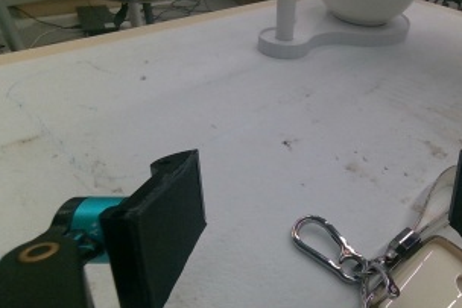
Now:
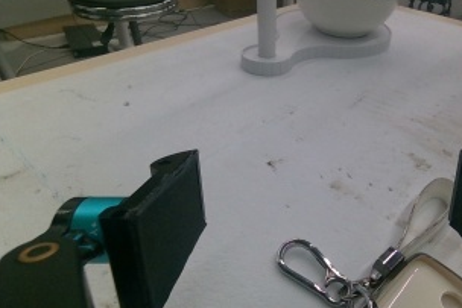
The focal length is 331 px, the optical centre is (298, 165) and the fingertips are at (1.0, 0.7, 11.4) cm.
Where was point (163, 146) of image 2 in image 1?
[179, 120]
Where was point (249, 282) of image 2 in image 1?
[264, 255]
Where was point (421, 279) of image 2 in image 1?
[436, 261]
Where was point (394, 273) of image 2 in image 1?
[409, 254]
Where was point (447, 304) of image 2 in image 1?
out of view
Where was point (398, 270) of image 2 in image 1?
[414, 251]
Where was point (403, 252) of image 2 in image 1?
[419, 234]
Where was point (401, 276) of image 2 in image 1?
[417, 257]
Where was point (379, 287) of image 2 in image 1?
[394, 266]
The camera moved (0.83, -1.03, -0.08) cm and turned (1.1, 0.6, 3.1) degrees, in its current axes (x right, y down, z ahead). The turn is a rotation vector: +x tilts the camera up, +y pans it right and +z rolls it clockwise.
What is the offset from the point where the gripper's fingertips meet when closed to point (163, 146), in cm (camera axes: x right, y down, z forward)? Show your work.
In image 1: (179, 120)
Lens distortion: small
Corrected for the turn = (179, 120) rotated by (-1.1, -0.6, -3.1) degrees = (173, 133)
Parallax in y = 133 − 146 = -13 px
Pixels from centre = 133 − 165 = -32 px
Depth = (focal length × move down − pixels from centre × move ahead) ÷ parallax = (331 × (-1.03) − (-32) × (-0.08)) ÷ (-13) = (-340.93 − 2.56) ÷ (-13) = -343.49 ÷ (-13) = 26.4 cm
Right of the camera = (x − centre x) × depth ÷ focal length = (163 − 298) × 26.4 ÷ 331 = -10.8 cm
Down from the camera = (y − centre y) × depth ÷ focal length = (146 − 165) × 26.4 ÷ 331 = -1.5 cm
From the fingertips = (right, down, depth) − fingertips = (-10.8, -1.5, 26.4) − (1.0, 0.7, 11.4) = (-11.8, -2.2, 15.0) cm
Is that point where the fingertips would close? no
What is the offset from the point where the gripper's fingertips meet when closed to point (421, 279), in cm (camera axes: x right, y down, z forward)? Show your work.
In image 1: (436, 261)
Lens distortion: small
Corrected for the turn = (436, 261) rotated by (-1.1, -0.6, -3.1) degrees = (438, 260)
Parallax in y = 260 − 279 = -19 px
Pixels from centre = 260 − 165 = 95 px
Depth = (focal length × move down − pixels from centre × move ahead) ÷ parallax = (331 × (-1.03) − 95 × (-0.08)) ÷ (-19) = (-340.93 − (-7.6)) ÷ (-19) = -333.33 ÷ (-19) = 17.5 cm
Right of the camera = (x − centre x) × depth ÷ focal length = (421 − 298) × 17.5 ÷ 331 = 6.5 cm
Down from the camera = (y − centre y) × depth ÷ focal length = (279 − 165) × 17.5 ÷ 331 = 6.0 cm
From the fingertips = (right, down, depth) − fingertips = (6.5, 6.0, 17.5) − (1.0, 0.7, 11.4) = (5.5, 5.3, 6.1) cm
Is that point where the fingertips would close? no
